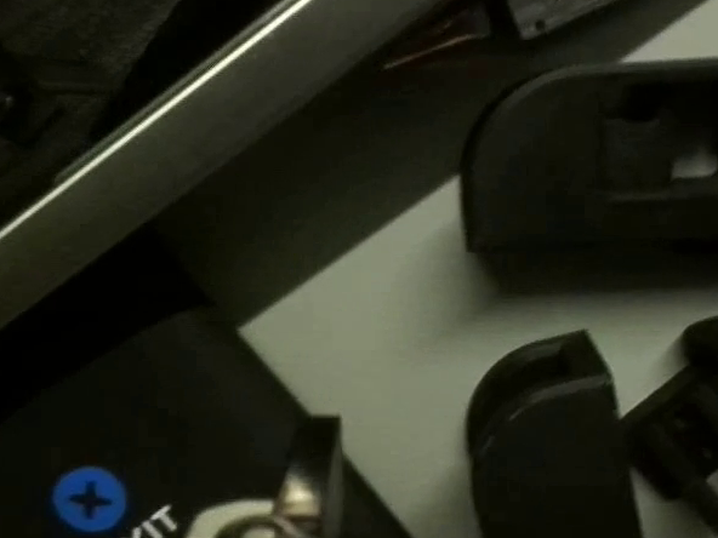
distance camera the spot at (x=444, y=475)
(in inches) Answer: 11.3
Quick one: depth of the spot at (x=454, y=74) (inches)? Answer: 10.2
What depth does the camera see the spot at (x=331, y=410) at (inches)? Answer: 11.2
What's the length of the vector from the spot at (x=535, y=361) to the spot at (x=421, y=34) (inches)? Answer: 3.9
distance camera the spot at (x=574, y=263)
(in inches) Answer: 10.5
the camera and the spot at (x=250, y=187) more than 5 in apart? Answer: Yep
